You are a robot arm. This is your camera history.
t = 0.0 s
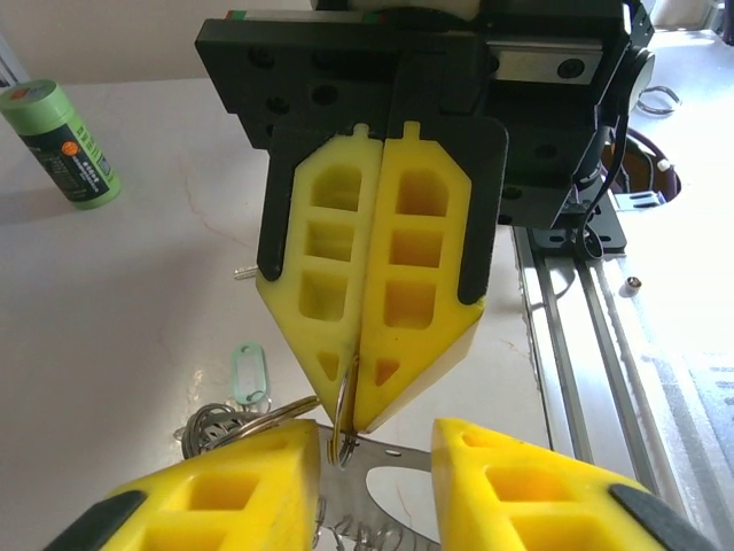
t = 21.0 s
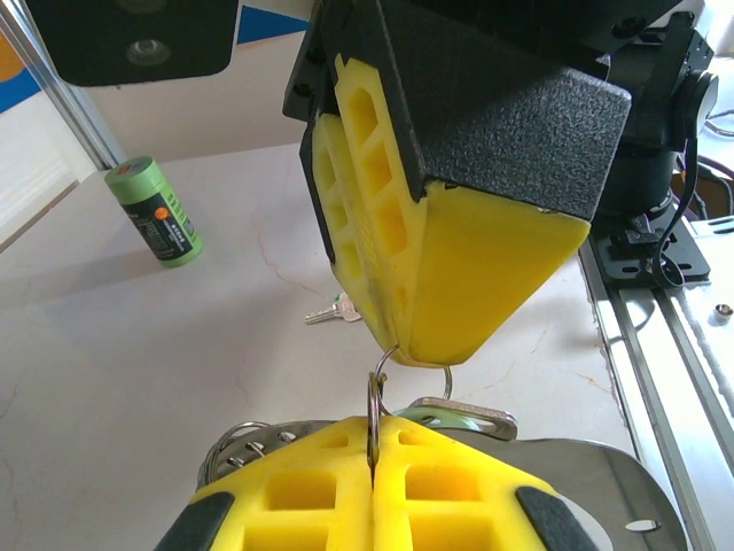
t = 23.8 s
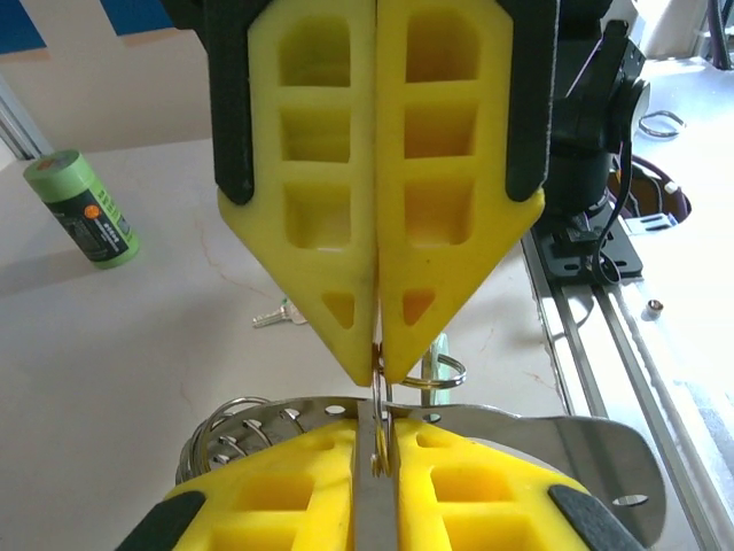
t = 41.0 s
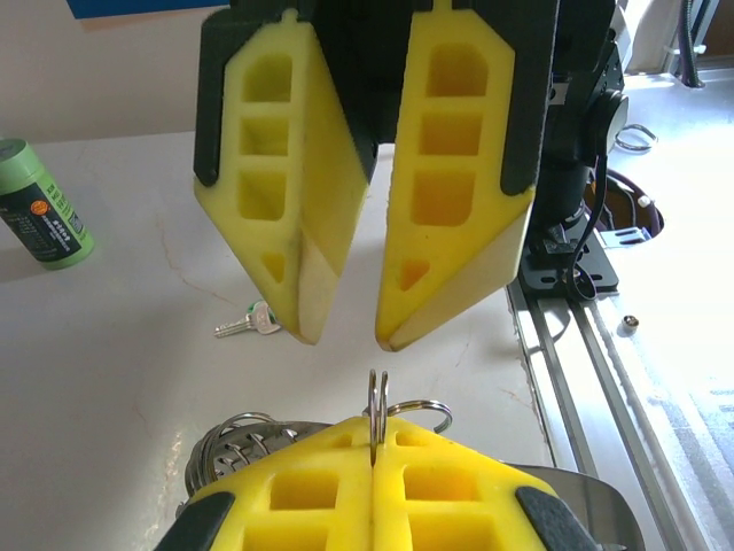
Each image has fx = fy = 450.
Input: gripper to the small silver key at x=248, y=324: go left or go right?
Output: left
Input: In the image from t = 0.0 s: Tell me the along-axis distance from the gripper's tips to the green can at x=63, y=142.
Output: 12.8 inches
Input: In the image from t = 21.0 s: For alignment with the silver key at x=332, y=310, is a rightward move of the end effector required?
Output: no
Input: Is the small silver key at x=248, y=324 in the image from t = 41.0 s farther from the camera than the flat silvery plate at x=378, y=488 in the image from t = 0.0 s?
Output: yes
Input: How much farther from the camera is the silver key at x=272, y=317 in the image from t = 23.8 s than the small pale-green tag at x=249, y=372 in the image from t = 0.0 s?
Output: 2.5 inches
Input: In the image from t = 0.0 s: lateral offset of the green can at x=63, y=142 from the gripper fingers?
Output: 10.5 inches to the left
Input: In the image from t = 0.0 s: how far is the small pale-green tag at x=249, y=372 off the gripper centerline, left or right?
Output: 3.2 inches to the left
